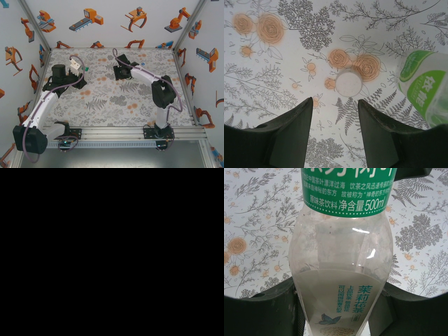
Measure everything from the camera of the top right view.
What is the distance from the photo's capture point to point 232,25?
0.656 ft

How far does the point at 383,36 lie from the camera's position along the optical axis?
0.590 feet

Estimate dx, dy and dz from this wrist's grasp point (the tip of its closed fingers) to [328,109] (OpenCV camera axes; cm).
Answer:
(-1.1, 2.4, 7.5)

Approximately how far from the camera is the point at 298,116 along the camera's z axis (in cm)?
9.3

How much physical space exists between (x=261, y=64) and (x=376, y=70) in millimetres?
175

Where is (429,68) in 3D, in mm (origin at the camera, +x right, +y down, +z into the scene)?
(77, -12, 113)

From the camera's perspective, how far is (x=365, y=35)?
0.597 ft

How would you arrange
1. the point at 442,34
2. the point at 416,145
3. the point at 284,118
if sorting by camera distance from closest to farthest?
the point at 416,145
the point at 284,118
the point at 442,34

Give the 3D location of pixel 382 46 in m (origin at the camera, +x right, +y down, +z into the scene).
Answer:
(0.062, -0.050, 0.184)

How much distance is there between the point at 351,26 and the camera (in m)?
0.18

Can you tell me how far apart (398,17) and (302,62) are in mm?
142

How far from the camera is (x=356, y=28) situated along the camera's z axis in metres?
0.18

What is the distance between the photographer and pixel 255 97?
0.23m

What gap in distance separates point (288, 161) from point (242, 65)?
0.20 m

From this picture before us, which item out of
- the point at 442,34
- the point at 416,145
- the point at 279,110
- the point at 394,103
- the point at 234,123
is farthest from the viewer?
the point at 234,123

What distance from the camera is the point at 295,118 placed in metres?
0.09

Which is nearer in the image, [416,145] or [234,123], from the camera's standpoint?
[416,145]

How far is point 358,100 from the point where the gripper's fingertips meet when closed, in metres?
0.07

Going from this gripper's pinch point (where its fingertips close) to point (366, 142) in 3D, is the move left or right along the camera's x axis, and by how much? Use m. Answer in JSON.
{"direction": "right", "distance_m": 0.025}

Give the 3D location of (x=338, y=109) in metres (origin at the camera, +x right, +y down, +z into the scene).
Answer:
(0.003, 0.042, 0.222)

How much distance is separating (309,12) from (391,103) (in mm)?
173

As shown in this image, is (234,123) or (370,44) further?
(234,123)

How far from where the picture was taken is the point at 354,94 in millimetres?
198

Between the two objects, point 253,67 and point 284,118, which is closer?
point 284,118

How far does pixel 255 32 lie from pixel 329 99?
147 mm

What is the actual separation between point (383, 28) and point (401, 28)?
0.02m

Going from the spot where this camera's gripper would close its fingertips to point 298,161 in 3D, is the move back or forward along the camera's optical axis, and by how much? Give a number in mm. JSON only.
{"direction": "back", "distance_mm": 55}
